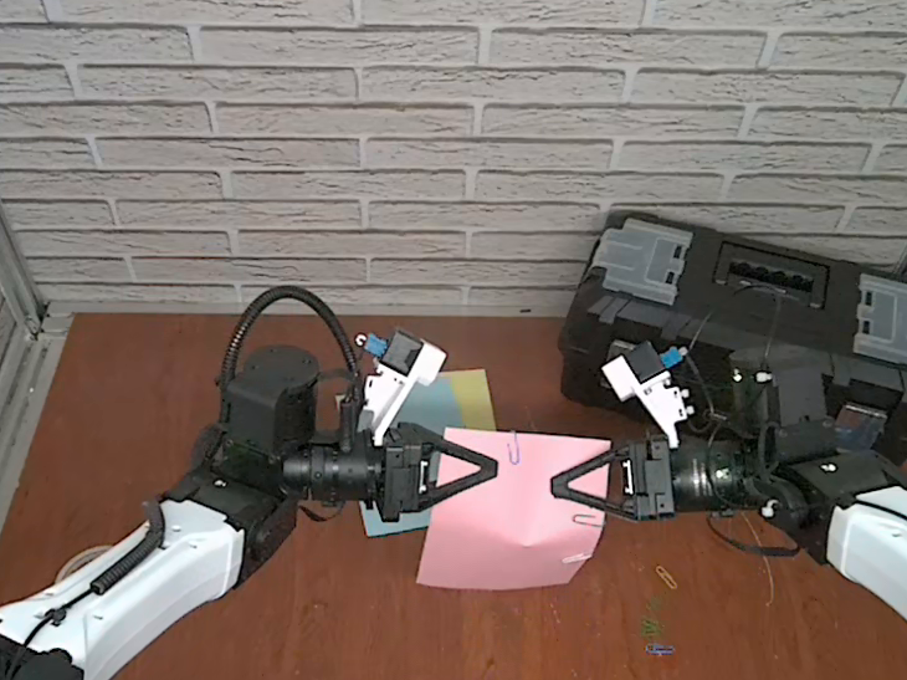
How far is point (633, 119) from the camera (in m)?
1.05
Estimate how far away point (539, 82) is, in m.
1.01
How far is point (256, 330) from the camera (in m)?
0.65
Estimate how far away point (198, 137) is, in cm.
106.9
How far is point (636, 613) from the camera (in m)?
0.96
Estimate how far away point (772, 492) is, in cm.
64.8
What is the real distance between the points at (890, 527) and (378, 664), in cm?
51.7
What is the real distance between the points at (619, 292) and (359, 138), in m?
0.36
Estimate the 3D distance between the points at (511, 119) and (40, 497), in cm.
70.3
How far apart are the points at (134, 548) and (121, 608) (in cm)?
6.0
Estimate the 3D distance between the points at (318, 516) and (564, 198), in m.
0.59
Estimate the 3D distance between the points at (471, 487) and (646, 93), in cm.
54.6
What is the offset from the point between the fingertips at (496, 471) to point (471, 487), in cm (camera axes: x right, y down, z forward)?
-2.1, 1.3, 0.0
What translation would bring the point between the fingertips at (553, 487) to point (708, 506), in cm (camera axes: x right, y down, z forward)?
11.6, 1.0, -5.4
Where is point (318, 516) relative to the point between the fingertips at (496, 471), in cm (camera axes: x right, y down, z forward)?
-14.8, 3.7, -0.2
